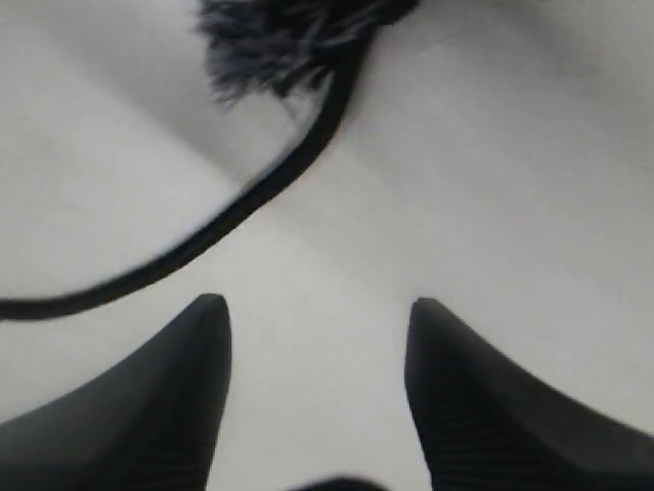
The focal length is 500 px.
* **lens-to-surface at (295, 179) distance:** 7 inches
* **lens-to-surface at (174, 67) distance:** 6 inches
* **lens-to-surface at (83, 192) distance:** 7 inches
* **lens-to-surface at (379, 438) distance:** 11 inches
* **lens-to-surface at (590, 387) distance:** 9 inches
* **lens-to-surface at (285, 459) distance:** 11 inches
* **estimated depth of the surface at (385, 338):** 9 inches
